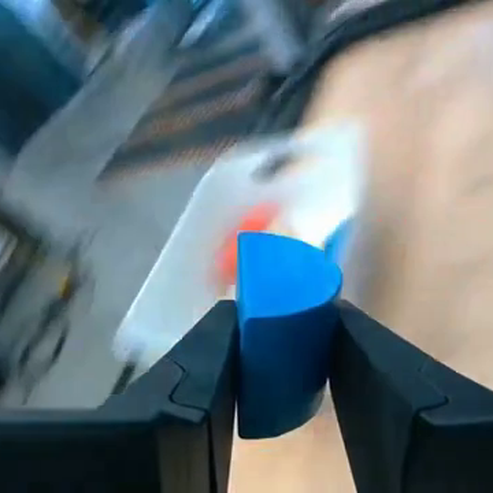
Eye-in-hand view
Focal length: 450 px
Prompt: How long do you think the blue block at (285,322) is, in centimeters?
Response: approx. 4.8 centimeters

